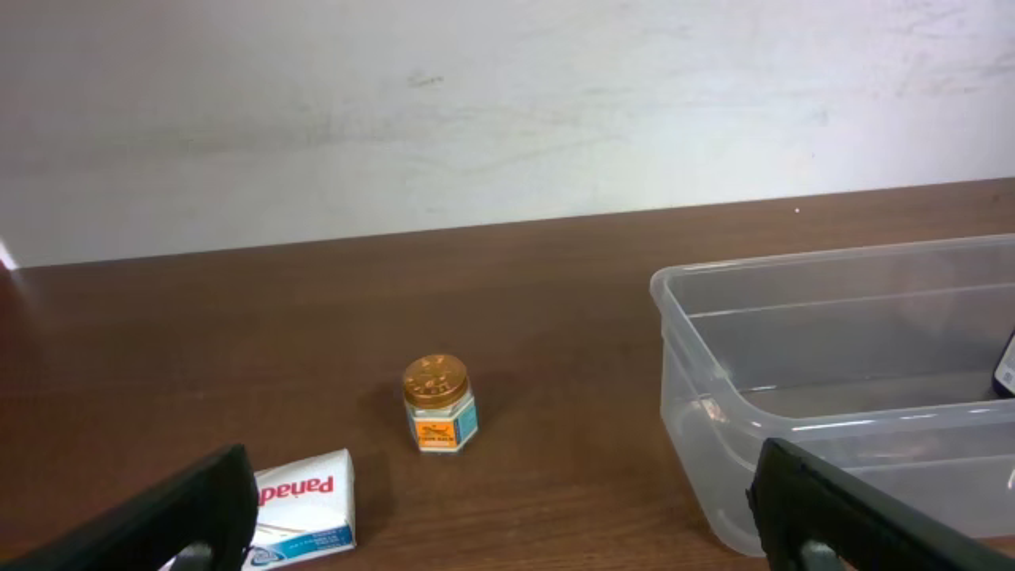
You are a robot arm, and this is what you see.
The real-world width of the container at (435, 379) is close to 40mm.
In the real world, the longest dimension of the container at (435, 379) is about 60mm.
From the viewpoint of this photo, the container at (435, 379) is 304mm away.
